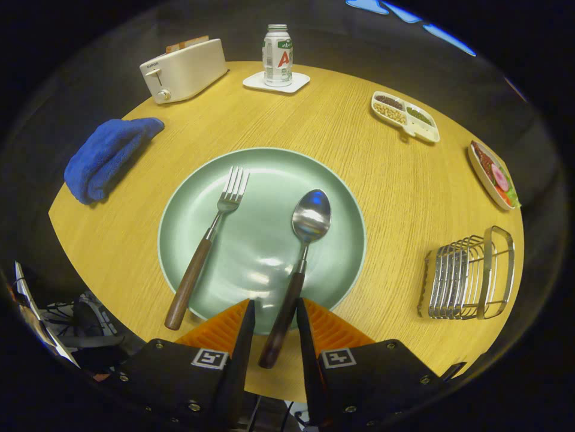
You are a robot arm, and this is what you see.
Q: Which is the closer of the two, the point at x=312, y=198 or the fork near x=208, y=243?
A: The fork near x=208, y=243
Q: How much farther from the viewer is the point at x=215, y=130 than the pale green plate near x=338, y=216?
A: 7.7 centimeters
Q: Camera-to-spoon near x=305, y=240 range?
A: 18.5 centimeters
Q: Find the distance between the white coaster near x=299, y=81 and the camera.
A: 34.6 centimeters
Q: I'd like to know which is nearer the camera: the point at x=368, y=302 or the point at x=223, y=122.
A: The point at x=368, y=302
